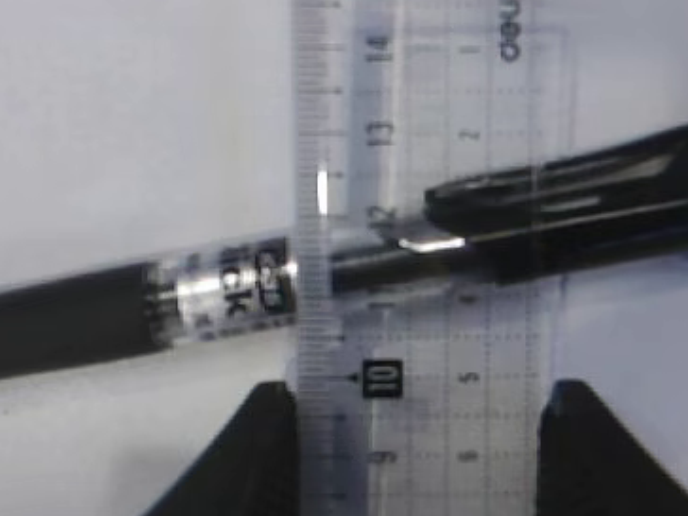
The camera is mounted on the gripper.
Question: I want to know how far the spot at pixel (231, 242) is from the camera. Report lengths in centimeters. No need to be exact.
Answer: The camera is 13 cm from the spot at pixel (231, 242).

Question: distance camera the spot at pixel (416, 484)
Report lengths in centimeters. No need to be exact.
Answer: The spot at pixel (416, 484) sits about 13 cm away.

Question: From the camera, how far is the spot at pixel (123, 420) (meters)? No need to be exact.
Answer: It's roughly 0.13 m from the lens.

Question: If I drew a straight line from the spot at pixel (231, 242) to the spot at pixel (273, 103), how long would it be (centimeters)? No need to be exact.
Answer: Somewhere around 2 cm.

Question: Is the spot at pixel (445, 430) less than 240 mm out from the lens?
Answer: yes

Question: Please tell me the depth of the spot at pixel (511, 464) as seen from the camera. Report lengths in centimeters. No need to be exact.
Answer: 13 cm or so.

